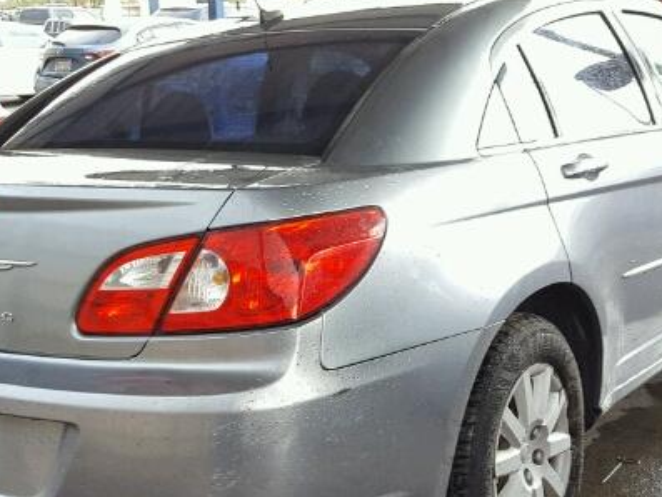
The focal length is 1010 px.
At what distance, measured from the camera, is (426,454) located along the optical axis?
2.24 meters

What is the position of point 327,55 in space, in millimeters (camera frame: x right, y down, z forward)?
(-9, -539, 2834)

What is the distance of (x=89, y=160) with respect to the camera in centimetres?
259

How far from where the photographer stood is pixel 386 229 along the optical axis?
7.22 feet

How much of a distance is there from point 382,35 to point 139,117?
2.46ft

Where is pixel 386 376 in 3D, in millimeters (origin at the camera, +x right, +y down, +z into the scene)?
(117, 271, 2142)

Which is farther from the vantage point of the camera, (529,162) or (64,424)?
(529,162)

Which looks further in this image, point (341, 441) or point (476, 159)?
point (476, 159)

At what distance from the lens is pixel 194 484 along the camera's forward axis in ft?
6.64

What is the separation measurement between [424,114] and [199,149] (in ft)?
1.98

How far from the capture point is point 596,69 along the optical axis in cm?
321

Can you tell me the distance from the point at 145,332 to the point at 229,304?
0.62 ft

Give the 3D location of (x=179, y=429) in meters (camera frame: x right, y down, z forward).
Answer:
(-0.30, 0.36, 2.01)

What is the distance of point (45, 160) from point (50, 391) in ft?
2.52

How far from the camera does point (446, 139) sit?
8.13 feet

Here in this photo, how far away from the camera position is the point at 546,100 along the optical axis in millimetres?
2870

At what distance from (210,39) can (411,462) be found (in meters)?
1.62

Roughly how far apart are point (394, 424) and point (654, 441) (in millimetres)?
1828

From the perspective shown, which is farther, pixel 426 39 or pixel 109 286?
pixel 426 39

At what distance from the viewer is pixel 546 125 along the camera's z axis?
9.28 ft

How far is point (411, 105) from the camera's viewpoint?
2.49 meters
